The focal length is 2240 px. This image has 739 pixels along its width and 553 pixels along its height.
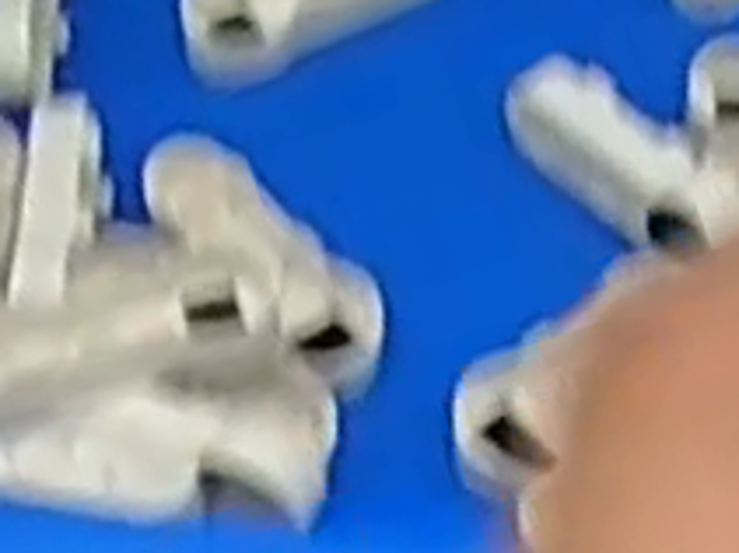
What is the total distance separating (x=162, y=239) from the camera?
13.84 inches

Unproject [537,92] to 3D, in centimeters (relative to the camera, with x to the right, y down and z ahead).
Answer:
(2.8, -3.0, 36.9)

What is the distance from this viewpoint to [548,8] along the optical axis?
1.296 ft

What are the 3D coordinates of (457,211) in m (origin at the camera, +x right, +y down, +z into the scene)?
(0.014, -0.011, 0.370)

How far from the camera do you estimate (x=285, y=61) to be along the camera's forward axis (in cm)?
38.7

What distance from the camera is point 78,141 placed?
358mm

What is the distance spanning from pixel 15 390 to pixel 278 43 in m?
0.092

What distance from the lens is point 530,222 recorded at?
36.8 centimetres

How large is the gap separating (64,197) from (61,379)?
3.5cm

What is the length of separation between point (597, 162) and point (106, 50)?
8.9cm

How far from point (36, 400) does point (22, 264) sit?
23 millimetres

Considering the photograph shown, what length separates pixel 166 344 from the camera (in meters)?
0.331

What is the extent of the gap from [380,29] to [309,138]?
1.06 inches

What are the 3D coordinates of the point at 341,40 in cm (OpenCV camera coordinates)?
(-0.5, -4.1, 39.2)

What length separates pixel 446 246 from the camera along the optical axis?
0.365m

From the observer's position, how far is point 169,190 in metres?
0.359

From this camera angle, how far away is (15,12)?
14.65 inches
